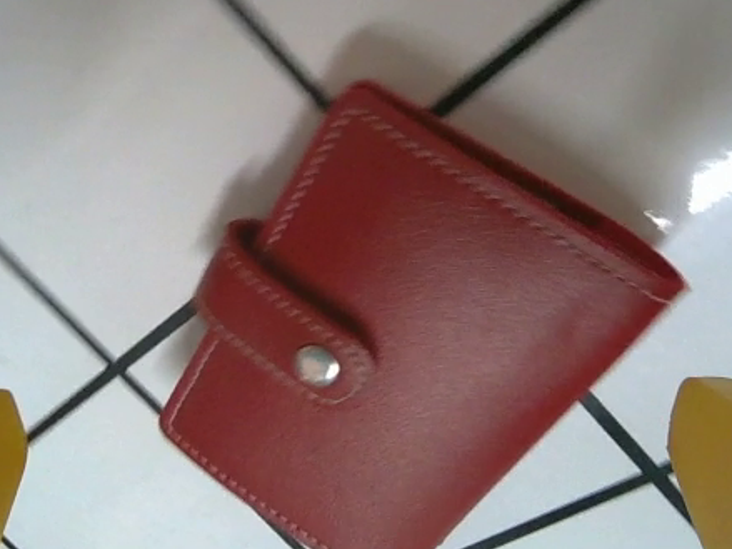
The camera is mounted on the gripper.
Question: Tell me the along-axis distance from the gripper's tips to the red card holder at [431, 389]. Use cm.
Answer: 3.6

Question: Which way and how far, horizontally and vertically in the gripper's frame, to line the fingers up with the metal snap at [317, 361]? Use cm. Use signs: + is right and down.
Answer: -0.5, 2.4

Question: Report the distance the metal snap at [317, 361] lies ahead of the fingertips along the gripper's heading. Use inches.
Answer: 1.5

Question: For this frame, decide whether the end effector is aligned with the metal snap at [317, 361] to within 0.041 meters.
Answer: Yes

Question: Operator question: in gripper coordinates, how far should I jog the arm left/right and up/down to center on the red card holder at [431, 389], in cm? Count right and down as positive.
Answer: 1.9, 2.8

